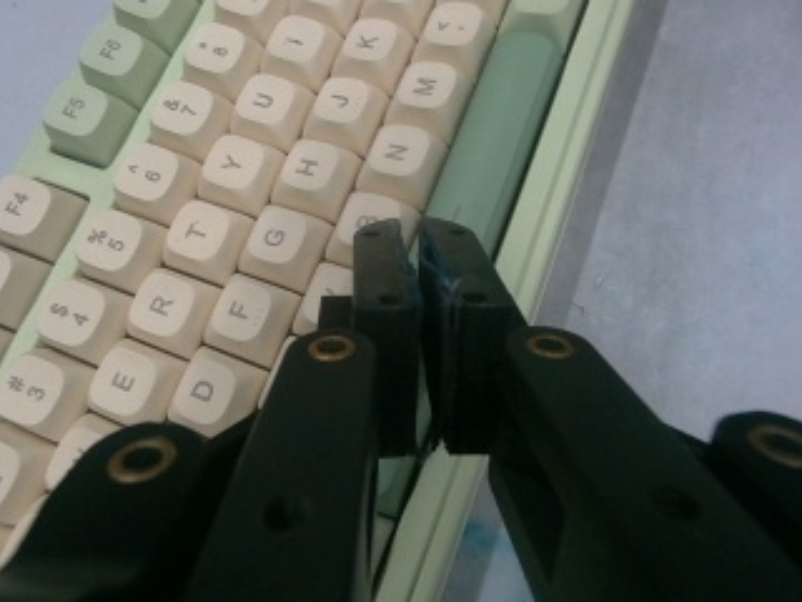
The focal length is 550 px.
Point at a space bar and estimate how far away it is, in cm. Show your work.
Location: (474, 194)
Edge pixels: (462, 123), (532, 149)
Apparent span = sqrt((532 - 462)^2 + (149 - 123)^2) = 75 px
Real span ≈ 1.8 cm
Distance from the camera = focal length * real span / apparent span = 550 * 1.8 / 75 = 13.2 cm
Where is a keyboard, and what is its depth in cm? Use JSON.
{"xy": [261, 124], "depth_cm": 13.4}
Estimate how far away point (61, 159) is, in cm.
14.5
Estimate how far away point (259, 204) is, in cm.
13.2
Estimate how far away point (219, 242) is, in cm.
12.6
